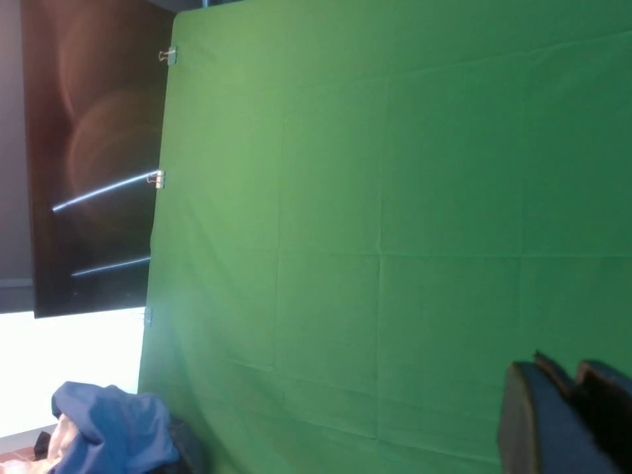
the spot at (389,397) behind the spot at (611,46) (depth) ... 142mm
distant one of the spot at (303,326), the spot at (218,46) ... the spot at (218,46)
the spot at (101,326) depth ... 1624mm
